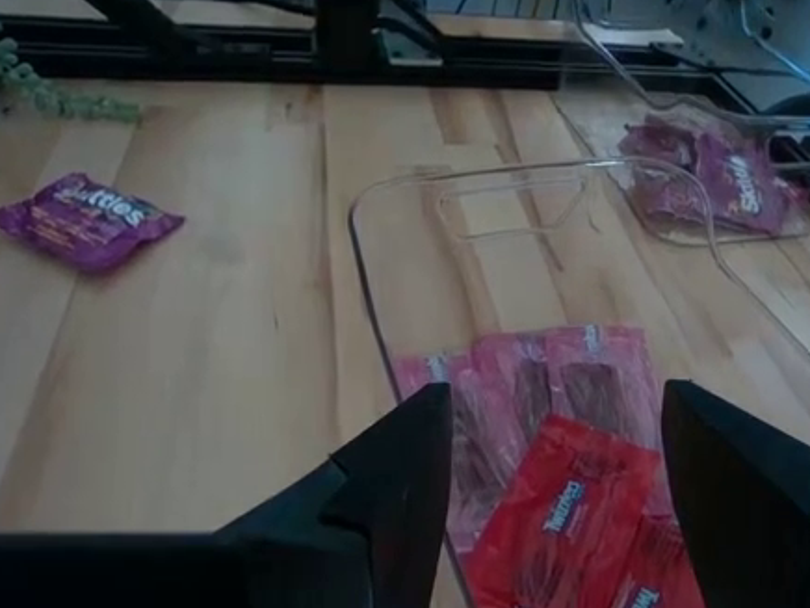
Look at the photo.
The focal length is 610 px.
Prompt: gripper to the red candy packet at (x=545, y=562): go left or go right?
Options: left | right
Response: right

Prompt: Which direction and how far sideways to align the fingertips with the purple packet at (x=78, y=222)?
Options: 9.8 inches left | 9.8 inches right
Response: 9.8 inches left

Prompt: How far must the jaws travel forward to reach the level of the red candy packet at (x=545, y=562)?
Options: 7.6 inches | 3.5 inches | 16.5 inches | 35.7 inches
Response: 3.5 inches

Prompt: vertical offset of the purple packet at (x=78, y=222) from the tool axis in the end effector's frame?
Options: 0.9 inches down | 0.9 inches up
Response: 0.9 inches down

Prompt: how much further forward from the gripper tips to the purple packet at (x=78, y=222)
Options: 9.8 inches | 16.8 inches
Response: 9.8 inches

